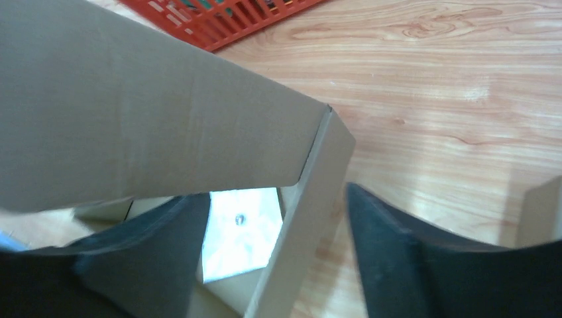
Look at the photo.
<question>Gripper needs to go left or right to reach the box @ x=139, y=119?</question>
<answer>Confirmed: left.</answer>
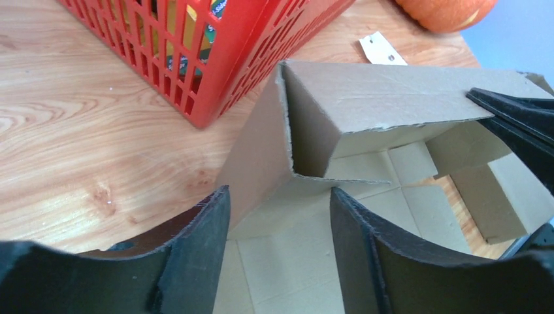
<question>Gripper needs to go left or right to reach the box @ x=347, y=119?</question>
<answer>Confirmed: right.</answer>
